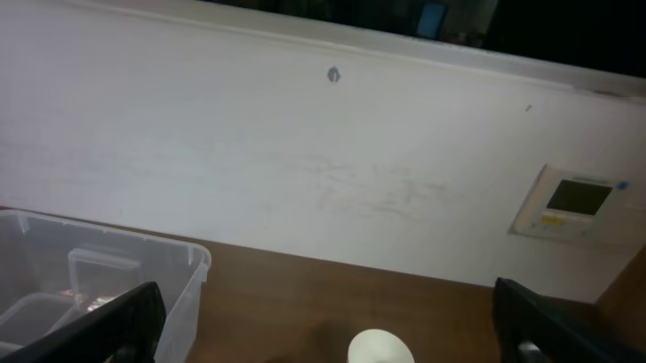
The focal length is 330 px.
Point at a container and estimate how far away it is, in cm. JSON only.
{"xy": [73, 262], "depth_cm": 41.7}
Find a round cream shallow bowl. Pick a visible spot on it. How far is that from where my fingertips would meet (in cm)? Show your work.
Where the fingertips would meet: at (319, 300), depth: about 9.5 cm
Round cream shallow bowl: at (378, 347), depth: about 39.3 cm
Ahead = object depth - fingertip depth = 39.3 - 9.5 = 29.8 cm
Right of the fingertips: about 7.0 cm
Down from the fingertips: about 16.7 cm
Straight-line distance = sqrt(ahead^2 + right^2 + down^2) = sqrt(29.8^2 + 7.0^2 + 16.7^2) = 34.9 cm
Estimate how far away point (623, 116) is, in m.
0.45
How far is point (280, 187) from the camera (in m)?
0.55
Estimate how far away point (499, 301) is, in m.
0.09
